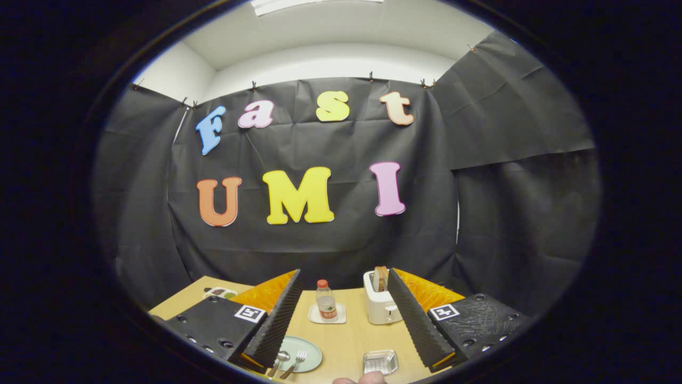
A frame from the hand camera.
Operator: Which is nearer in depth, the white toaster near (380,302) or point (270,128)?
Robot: The white toaster near (380,302)
